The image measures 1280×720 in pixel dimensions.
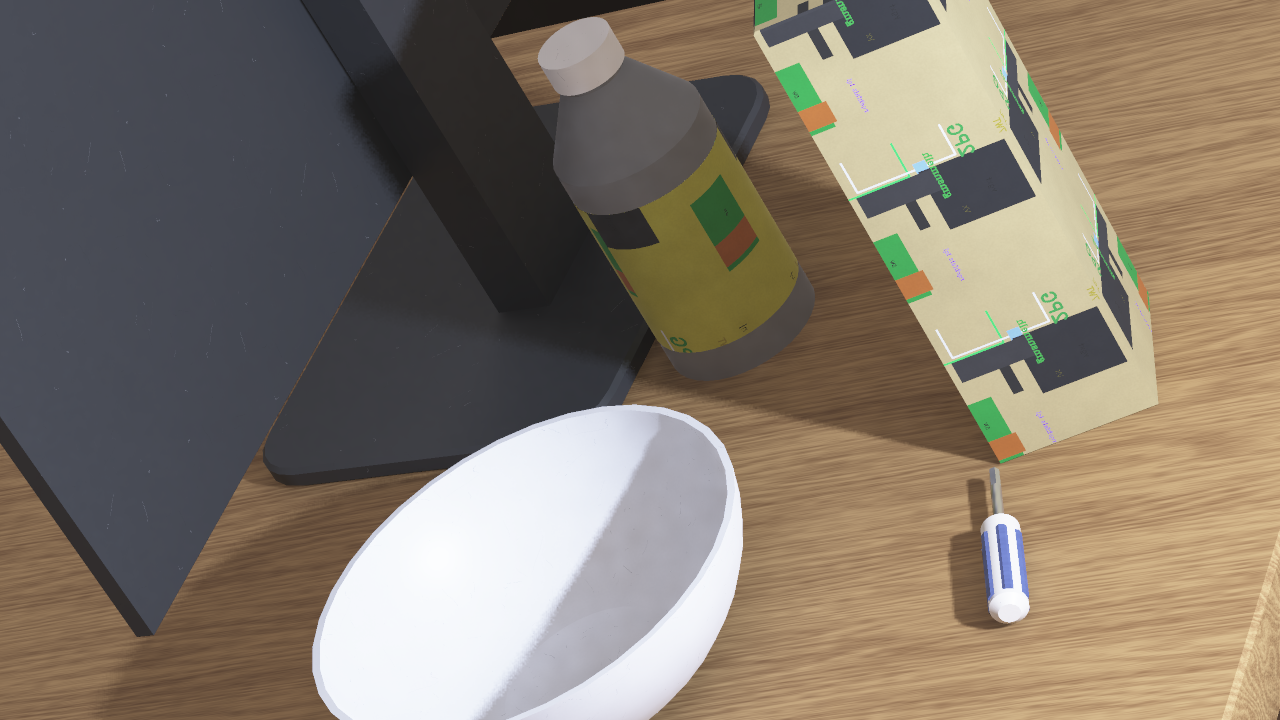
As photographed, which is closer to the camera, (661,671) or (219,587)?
(661,671)

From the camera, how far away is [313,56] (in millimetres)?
2188

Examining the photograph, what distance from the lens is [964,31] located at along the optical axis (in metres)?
1.96

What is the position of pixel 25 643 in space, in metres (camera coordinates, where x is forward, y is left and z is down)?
(2.267, 0.246, 0.113)

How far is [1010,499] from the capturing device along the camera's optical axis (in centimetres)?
203.3

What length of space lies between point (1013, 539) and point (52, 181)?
0.37 m

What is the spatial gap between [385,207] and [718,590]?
29.3 centimetres

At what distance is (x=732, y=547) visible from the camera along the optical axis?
200.2 centimetres

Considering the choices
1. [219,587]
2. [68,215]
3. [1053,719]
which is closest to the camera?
[1053,719]

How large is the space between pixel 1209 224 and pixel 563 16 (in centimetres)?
136.9

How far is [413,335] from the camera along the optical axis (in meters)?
2.29

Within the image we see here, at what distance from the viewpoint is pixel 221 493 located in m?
2.11

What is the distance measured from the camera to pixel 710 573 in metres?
1.99

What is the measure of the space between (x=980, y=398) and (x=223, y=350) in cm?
29.2

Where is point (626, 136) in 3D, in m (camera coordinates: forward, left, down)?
(2.120, 0.005, -0.084)

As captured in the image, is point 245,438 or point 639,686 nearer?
point 639,686

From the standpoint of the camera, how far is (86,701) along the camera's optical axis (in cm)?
221.5

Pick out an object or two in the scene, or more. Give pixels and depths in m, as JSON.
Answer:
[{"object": "bowl", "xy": [542, 578], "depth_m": 2.108}, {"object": "screwdriver", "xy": [1003, 560], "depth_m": 1.982}]
